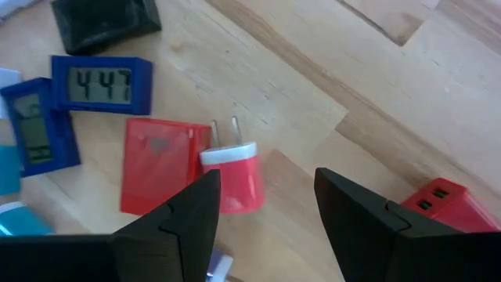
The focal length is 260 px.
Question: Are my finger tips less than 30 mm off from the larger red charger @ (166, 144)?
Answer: no

